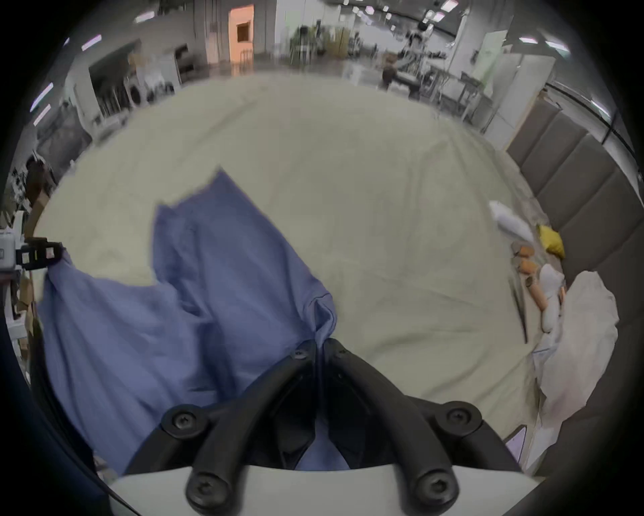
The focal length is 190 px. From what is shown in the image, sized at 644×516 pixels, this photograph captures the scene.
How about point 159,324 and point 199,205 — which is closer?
point 159,324

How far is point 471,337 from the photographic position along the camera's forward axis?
0.150 m

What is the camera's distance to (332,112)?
0.311 m

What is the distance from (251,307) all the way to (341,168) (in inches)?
7.70

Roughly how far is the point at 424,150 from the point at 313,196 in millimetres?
262

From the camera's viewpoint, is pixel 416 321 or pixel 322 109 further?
pixel 322 109

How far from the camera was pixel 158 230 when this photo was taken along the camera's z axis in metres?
0.149

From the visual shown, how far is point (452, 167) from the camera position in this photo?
11.15 inches

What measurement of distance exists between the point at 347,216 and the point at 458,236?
152 millimetres

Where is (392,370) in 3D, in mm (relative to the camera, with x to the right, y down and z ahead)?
(59, 93, 134)

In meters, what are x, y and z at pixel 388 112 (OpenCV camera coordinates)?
(0.165, -0.363, 0.365)

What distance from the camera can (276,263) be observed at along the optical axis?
14.6 cm

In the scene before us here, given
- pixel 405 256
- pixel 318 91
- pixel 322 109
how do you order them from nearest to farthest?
pixel 405 256
pixel 322 109
pixel 318 91

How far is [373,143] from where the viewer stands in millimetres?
269

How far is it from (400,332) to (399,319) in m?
0.011

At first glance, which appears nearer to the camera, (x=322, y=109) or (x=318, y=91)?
(x=322, y=109)

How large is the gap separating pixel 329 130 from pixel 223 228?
0.240m

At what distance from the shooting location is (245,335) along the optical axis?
0.412 ft

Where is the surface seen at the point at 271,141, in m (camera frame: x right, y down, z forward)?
(-0.074, -0.171, 0.239)

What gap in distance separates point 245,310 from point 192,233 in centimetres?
9.3

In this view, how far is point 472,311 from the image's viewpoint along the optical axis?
163 mm

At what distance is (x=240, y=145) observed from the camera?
229mm

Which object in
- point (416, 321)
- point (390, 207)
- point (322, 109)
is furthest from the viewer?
point (322, 109)
